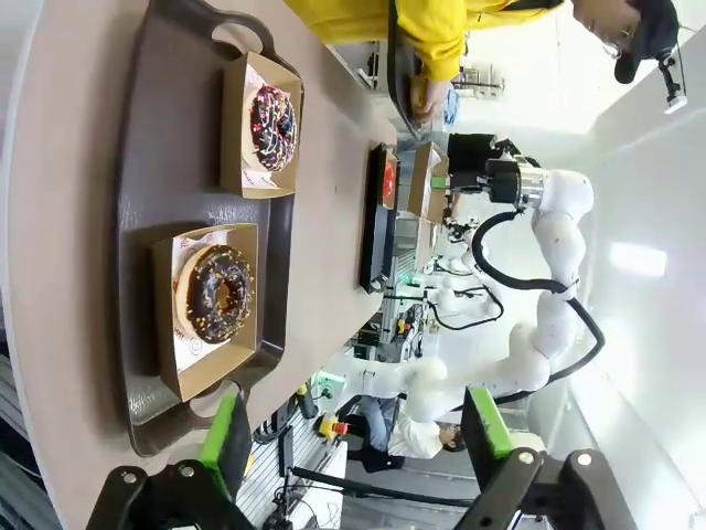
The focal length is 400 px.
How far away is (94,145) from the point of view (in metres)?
0.232

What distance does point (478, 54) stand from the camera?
4074mm

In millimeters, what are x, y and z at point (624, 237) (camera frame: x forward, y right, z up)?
(2995, 2448, 294)

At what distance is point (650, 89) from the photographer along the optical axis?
244.9 cm

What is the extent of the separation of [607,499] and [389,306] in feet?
8.658

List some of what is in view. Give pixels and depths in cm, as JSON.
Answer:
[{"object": "boxed sprinkled dark donut", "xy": [269, 124], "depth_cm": 37.8}]

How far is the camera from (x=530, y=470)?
0.082m

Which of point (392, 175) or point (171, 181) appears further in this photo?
point (392, 175)

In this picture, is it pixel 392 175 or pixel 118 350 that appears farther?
pixel 392 175

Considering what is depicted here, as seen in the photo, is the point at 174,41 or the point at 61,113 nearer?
the point at 61,113

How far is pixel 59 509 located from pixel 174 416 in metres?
0.152

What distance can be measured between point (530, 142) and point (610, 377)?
107.82 inches

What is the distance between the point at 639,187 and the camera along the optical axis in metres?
2.749

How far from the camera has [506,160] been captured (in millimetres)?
763

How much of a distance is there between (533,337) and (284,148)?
677 millimetres

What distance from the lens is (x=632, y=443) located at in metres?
2.273

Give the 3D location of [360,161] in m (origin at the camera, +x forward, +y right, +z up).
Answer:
(0.867, 0.018, 0.242)

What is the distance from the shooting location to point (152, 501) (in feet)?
0.270
